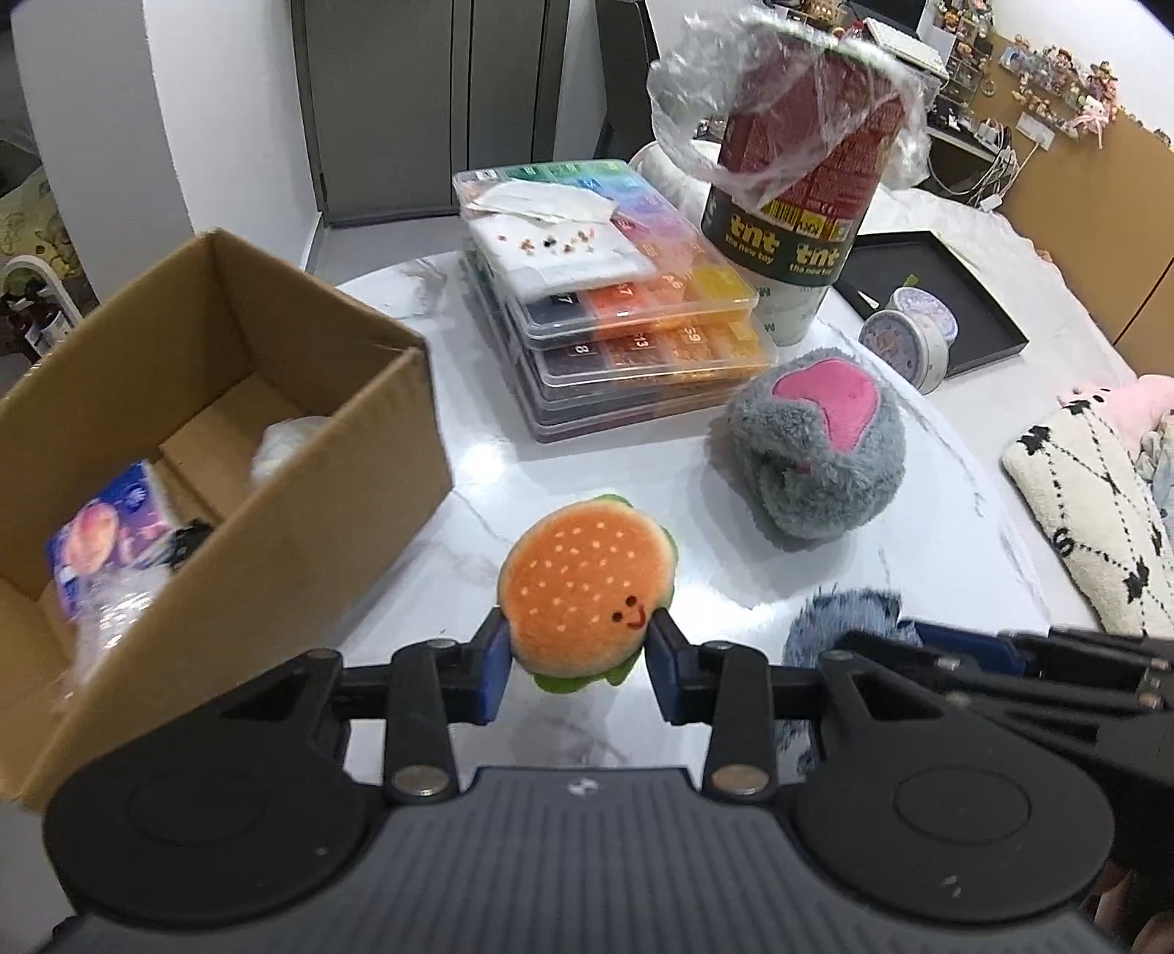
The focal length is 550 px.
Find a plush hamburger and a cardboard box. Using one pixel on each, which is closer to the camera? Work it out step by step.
Plush hamburger: at (580, 584), depth ~ 14.6 cm
Cardboard box: at (226, 343), depth ~ 23.9 cm
Compare the depths: 14.6 < 23.9
Closer: plush hamburger
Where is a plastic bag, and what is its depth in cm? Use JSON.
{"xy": [743, 61], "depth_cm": 20.3}
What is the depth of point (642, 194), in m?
0.322
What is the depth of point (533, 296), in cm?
23.6
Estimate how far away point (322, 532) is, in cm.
15.7
